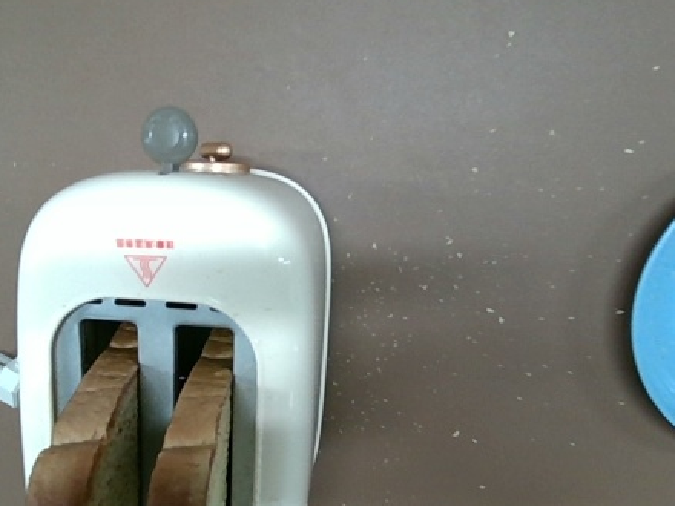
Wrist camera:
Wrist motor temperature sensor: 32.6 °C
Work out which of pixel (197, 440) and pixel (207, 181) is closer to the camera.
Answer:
Pixel (197, 440).
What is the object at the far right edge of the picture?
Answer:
It is a round blue object, partly out of view, that resembles a plate.
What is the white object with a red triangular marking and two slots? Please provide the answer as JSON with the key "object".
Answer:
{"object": "toaster"}
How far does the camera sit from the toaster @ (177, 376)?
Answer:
0.251 meters.
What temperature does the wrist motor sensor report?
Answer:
The wrist motor sensor reports a temperature of 32.6 °C.
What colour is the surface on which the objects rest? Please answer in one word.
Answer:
Brown
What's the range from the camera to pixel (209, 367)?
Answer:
0.249 meters.
